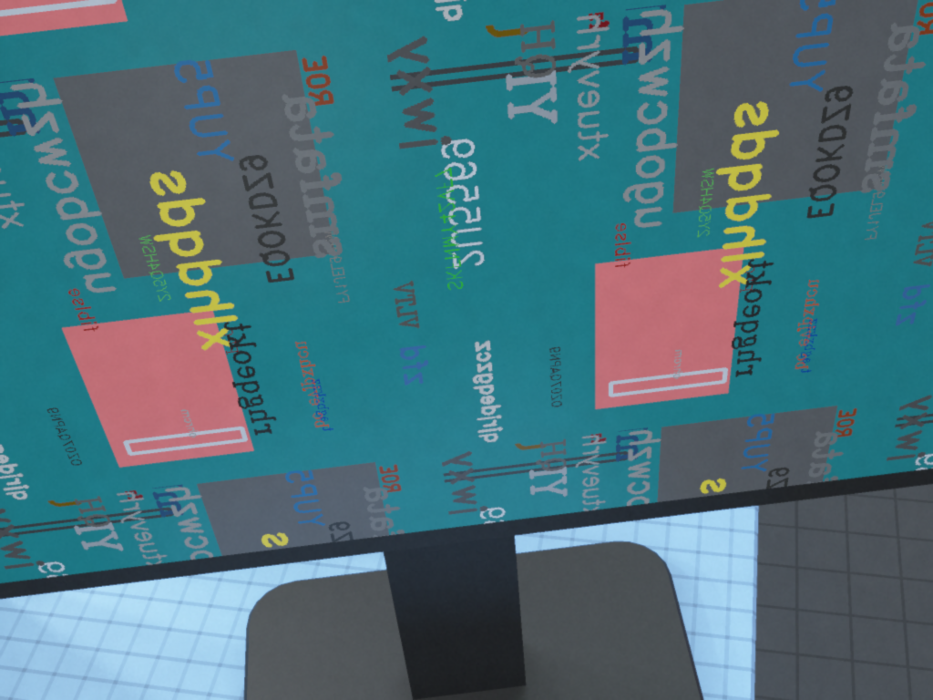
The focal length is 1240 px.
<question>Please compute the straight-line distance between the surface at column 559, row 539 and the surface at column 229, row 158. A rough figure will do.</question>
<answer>37 centimetres</answer>
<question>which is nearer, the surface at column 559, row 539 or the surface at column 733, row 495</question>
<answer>the surface at column 733, row 495</answer>
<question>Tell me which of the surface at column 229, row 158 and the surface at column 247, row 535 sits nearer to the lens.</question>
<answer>the surface at column 229, row 158</answer>
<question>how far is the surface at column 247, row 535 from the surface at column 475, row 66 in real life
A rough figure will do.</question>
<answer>22 centimetres</answer>
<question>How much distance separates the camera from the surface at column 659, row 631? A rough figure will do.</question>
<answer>62 centimetres</answer>
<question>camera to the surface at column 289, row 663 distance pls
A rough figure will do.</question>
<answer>62 centimetres</answer>
